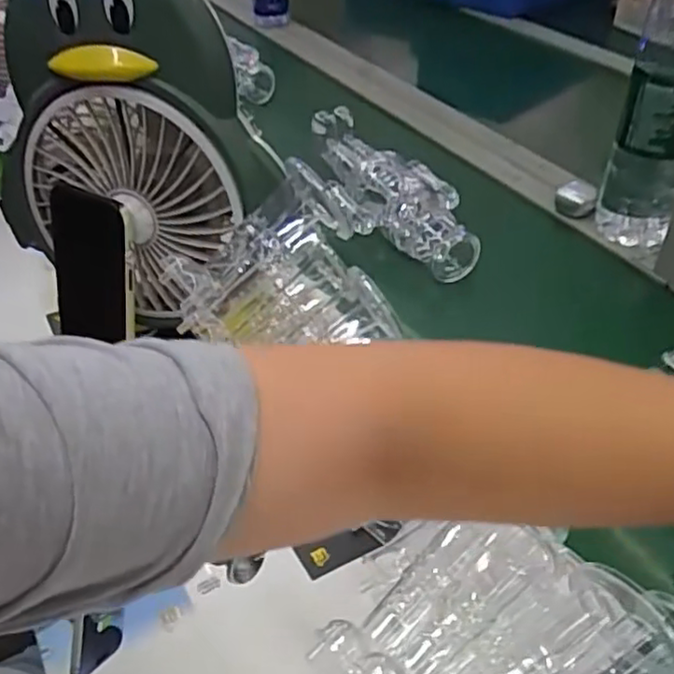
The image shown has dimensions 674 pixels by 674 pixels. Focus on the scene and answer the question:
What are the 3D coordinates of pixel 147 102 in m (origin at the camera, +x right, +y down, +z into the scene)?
(-0.141, -0.165, 0.527)

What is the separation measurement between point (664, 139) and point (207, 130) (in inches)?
16.63

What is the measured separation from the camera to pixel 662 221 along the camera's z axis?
2.334 feet

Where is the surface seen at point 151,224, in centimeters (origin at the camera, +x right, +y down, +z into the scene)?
(-15.3, -8.5, 56.4)

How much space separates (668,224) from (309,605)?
1.810 feet

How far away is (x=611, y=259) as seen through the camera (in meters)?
0.741

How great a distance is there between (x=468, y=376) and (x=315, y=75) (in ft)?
3.792

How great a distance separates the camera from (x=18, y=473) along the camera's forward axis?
0.197 meters

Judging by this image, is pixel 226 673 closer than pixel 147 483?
No

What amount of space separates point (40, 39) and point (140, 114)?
78 millimetres

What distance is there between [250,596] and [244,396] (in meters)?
0.232

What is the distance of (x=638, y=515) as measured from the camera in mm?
274

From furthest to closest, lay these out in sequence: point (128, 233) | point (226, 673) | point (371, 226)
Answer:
point (371, 226) → point (128, 233) → point (226, 673)

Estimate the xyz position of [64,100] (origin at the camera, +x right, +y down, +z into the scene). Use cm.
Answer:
(-20.8, -17.1, 54.2)

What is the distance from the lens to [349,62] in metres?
1.266

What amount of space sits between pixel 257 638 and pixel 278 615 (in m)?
0.021

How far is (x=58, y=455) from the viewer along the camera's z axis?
0.205 meters

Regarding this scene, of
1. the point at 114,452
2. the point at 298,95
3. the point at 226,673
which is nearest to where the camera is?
the point at 114,452

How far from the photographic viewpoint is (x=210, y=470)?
0.740 feet

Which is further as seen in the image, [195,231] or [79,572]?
[195,231]

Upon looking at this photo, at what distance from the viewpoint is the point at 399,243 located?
738mm

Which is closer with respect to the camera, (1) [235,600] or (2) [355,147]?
(1) [235,600]

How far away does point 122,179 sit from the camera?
58.0 cm
